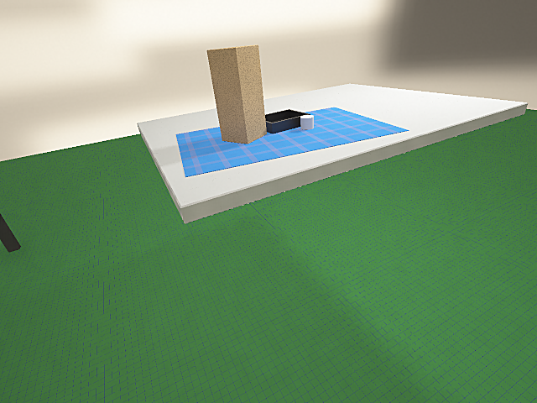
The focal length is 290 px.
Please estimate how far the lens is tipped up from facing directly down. 61°
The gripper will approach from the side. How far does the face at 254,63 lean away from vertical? 0°
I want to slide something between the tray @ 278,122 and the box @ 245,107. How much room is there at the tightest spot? 1 centimetre
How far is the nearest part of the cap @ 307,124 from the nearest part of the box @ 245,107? 8 centimetres
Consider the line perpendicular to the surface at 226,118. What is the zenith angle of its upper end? 90°
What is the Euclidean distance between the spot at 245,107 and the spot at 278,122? 10 centimetres
